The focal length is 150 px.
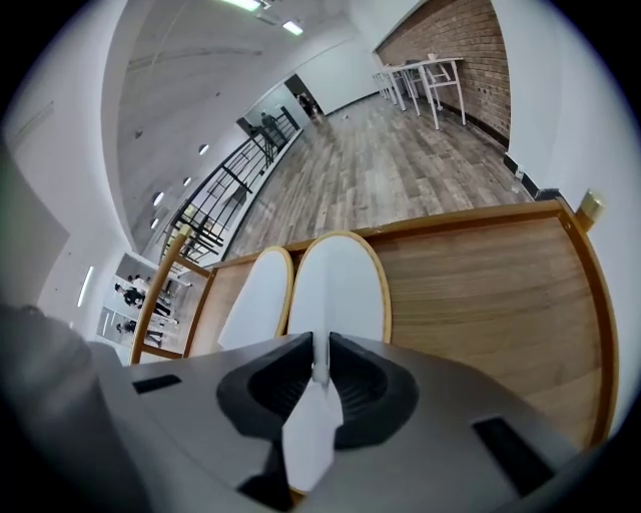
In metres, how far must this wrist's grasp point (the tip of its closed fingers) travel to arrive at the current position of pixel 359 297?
0.048

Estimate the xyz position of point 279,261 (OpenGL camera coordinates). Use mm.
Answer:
(-47, 0, -178)

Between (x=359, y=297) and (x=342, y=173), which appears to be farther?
(x=342, y=173)

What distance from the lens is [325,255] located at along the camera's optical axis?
0.471ft

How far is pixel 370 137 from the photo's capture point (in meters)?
1.716

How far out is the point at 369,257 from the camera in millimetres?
129

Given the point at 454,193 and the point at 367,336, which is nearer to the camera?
the point at 367,336

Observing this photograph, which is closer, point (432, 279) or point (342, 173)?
point (432, 279)

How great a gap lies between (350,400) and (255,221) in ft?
8.168

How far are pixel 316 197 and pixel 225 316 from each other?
1561 mm

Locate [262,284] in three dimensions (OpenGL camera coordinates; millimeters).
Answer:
(-68, -28, -178)

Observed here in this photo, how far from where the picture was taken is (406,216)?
887mm

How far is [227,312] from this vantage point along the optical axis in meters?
0.253

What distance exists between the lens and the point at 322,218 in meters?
1.353

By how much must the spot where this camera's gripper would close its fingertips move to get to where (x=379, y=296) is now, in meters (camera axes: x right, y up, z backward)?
(0.056, 0.024, -0.011)

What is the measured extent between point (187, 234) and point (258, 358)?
1.364ft

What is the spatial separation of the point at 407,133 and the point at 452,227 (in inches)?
83.07

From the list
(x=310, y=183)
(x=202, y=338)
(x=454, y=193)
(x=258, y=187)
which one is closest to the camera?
(x=202, y=338)

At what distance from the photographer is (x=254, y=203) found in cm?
278.3

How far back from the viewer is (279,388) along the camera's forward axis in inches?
2.67

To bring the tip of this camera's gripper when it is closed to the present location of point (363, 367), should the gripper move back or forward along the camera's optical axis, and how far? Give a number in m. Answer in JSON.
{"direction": "back", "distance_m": 0.039}

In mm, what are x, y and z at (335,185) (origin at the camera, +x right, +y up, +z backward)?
(172, 799, -1515)

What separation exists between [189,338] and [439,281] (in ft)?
1.599

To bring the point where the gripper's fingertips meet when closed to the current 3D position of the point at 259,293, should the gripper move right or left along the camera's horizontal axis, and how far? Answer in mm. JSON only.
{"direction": "left", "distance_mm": 64}

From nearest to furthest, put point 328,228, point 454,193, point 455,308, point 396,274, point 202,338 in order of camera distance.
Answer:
point 455,308
point 396,274
point 202,338
point 454,193
point 328,228

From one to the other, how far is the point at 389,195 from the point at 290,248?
1.125 meters

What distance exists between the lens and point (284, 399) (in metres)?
0.067
